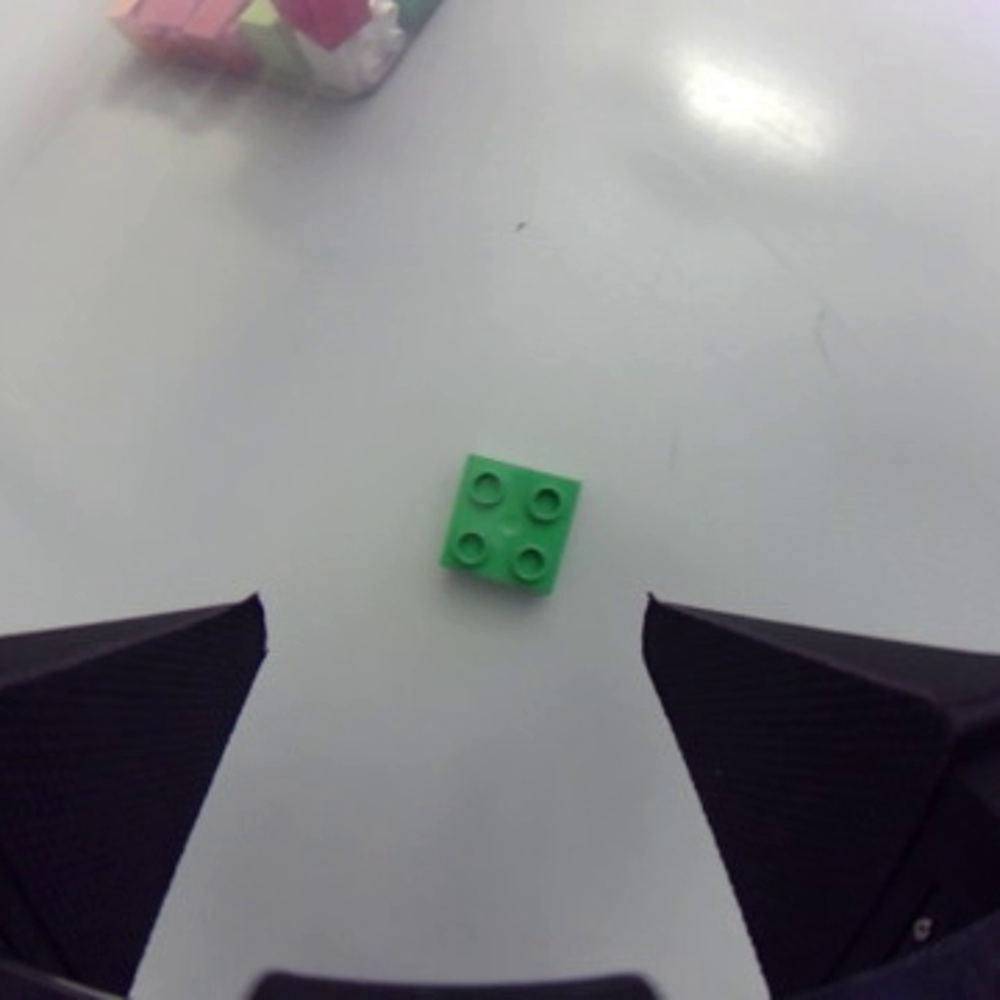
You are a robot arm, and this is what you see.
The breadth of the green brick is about 30 mm.
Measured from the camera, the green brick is 165 mm away.
